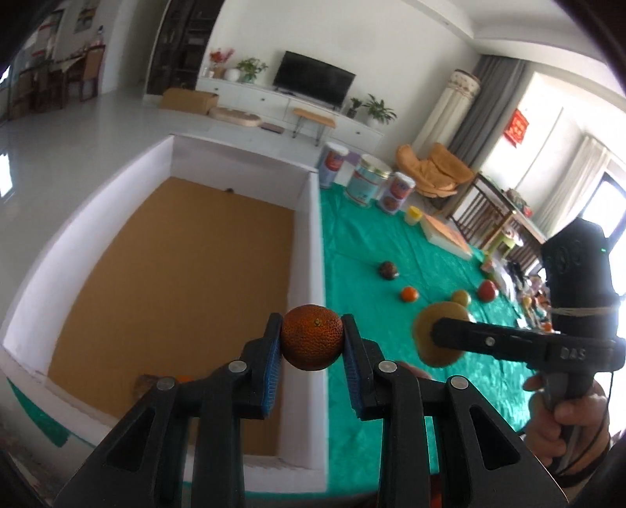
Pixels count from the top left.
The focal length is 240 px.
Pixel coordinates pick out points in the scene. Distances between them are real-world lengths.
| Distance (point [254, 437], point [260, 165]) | 44 centimetres |
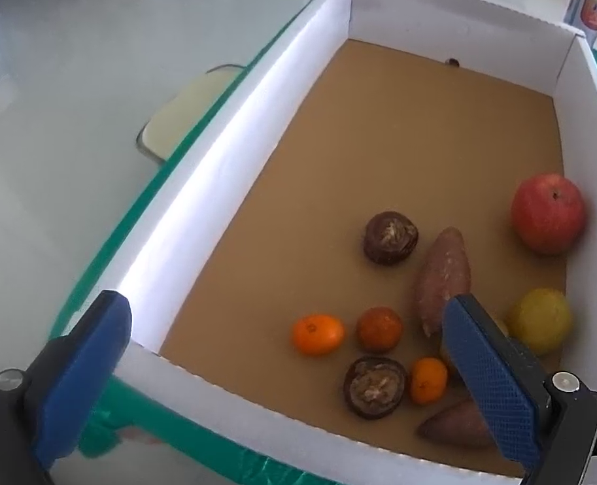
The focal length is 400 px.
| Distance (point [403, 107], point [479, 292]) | 22 centimetres |
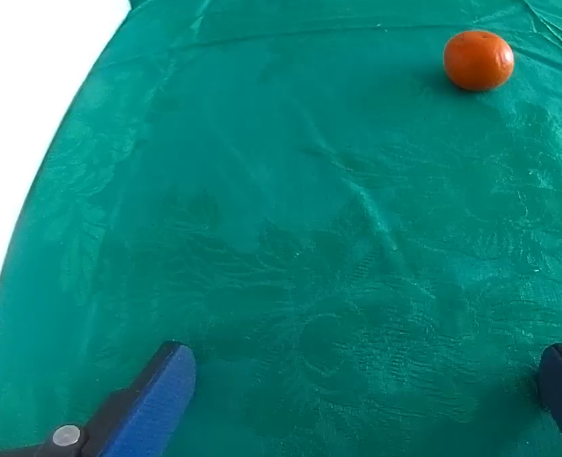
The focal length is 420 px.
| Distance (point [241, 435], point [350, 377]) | 4 centimetres |
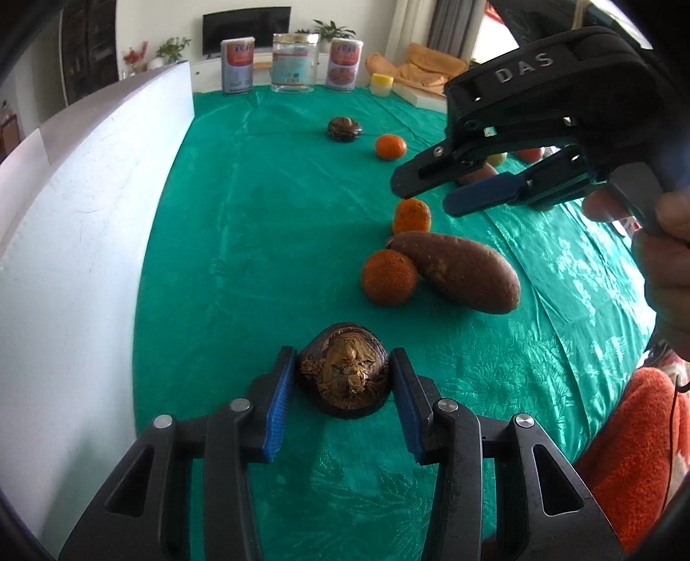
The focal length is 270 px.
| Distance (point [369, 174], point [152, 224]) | 20 centimetres |
